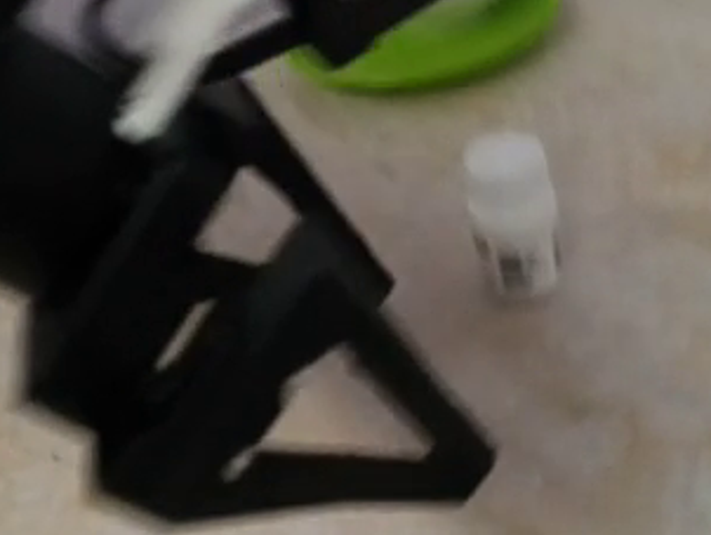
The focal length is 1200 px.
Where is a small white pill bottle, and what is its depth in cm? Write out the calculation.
Pixel: (507, 177)
Opposite edges: (496, 135), (534, 298)
Apparent span = sqrt((534 - 496)^2 + (298 - 135)^2) = 167 px
Actual span ≈ 6.4 cm
Depth = focal length * actual span / apparent span = 1200 * 6.4 / 167 = 46.0 cm
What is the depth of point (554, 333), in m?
0.435
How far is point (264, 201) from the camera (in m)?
0.553
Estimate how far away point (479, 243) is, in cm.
44.5
